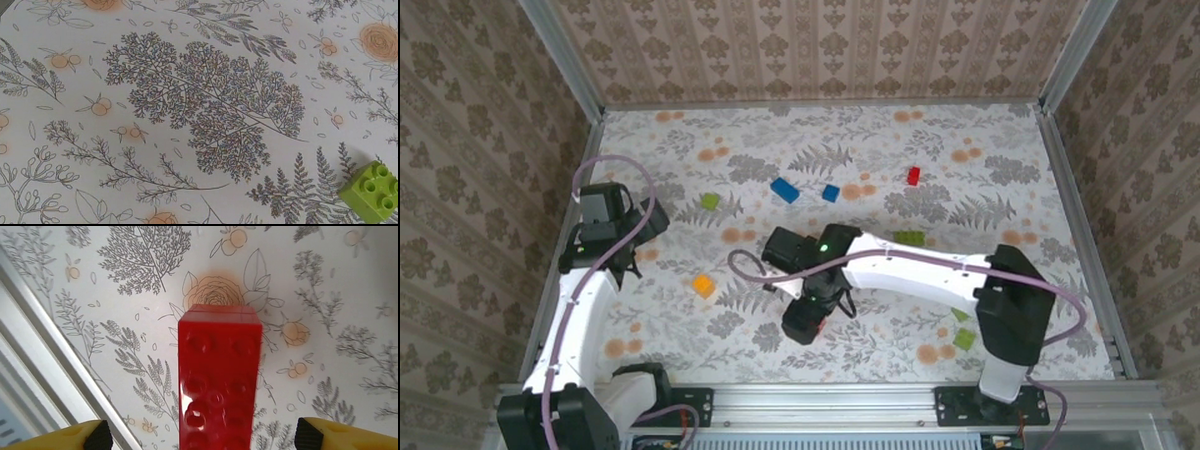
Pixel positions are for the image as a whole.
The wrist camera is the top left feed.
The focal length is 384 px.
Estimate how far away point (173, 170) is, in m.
0.266
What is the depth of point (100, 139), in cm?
26.5
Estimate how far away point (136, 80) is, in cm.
28.3
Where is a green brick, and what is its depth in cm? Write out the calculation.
Position in the image: (373, 191)
Edges: (356, 212), (393, 174)
Size in pixels = √((393 - 356)² + (212 - 174)²) = 53 px
Actual size ≈ 3.6 cm
Distance from the camera = focal length × actual size / size in pixels = 384 × 3.6 / 53 = 26.1 cm
